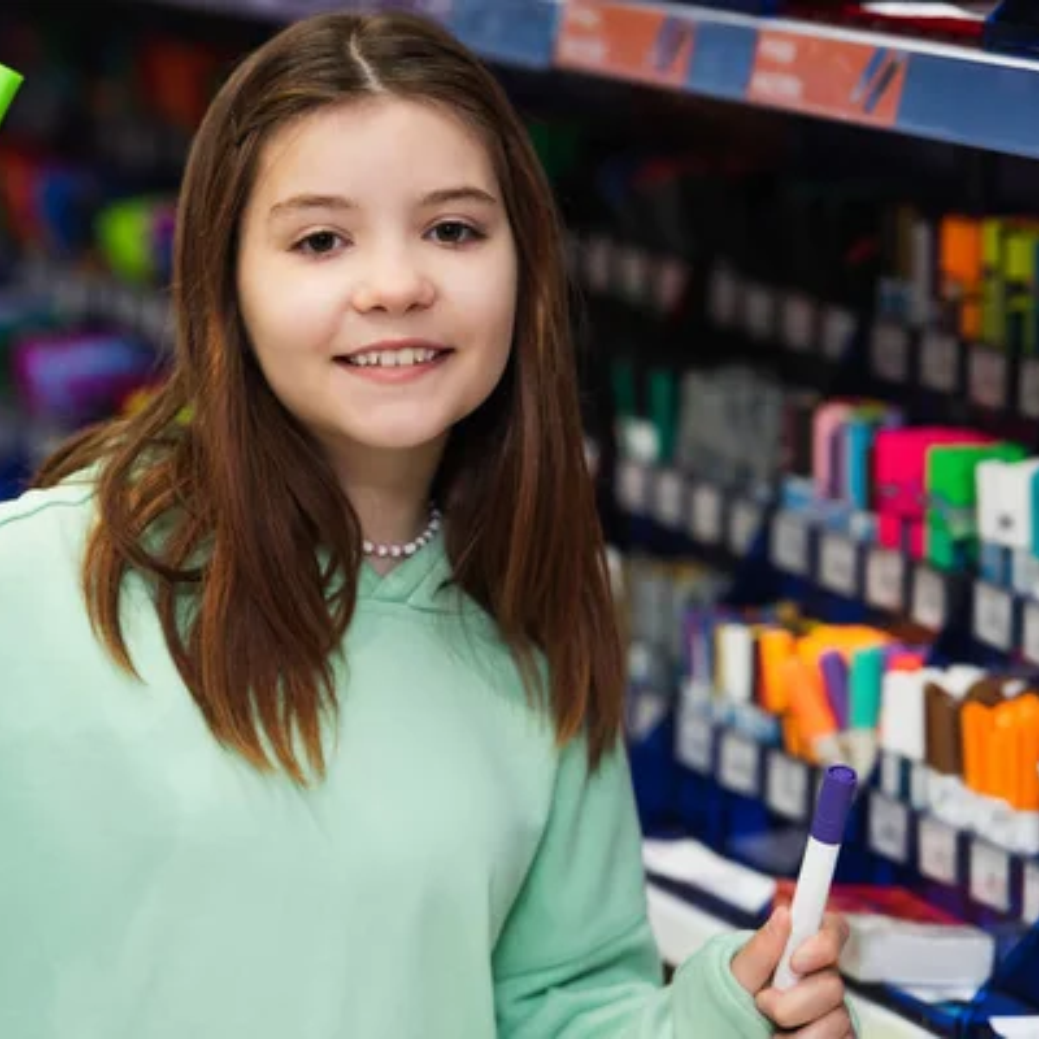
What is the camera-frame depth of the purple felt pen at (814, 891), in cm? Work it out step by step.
Opposite edges: (844, 764), (787, 987)
Actual size across the view ≈ 15.5 cm
Size in the image = √((844 − 787)² + (987 − 764)²) = 230 px
Focal length ≈ 2580 px
Depth = focal length × actual size ÷ size in the image = 2580 × 15.5 ÷ 230 = 173.9 cm
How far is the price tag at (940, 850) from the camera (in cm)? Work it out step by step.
Opposite edges: (938, 818), (938, 883)
Actual size across the view ≈ 5.9 cm
Size in the image = 883 − 818 = 65 px
Depth = focal length × actual size ÷ size in the image = 2580 × 5.9 ÷ 65 = 234.2 cm
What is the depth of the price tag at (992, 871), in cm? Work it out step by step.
Opposite edges: (989, 843), (989, 909)
Actual size across the view ≈ 5.8 cm
Size in the image = 909 − 843 = 66 px
Depth = focal length × actual size ÷ size in the image = 2580 × 5.8 ÷ 66 = 226.7 cm
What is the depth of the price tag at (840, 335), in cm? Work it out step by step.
Opposite edges: (840, 305), (835, 360)
Actual size across the view ≈ 5.6 cm
Size in the image = √((840 − 835)² + (360 − 305)²) = 55 px
Depth = focal length × actual size ÷ size in the image = 2580 × 5.6 ÷ 55 = 262.7 cm
